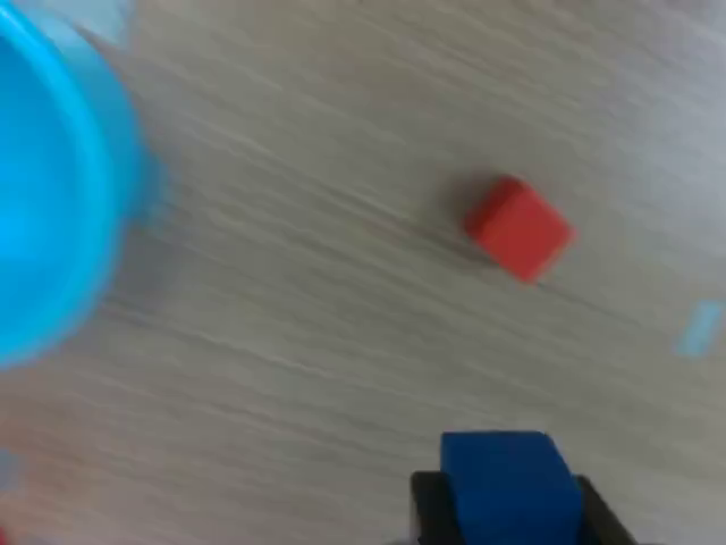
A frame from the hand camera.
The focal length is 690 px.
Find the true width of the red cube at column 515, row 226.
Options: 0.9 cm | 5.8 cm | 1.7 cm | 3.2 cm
3.2 cm

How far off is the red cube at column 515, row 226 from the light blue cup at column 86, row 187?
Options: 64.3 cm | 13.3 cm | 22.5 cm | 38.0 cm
13.3 cm

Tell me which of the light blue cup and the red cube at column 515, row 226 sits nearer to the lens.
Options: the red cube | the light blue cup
the light blue cup

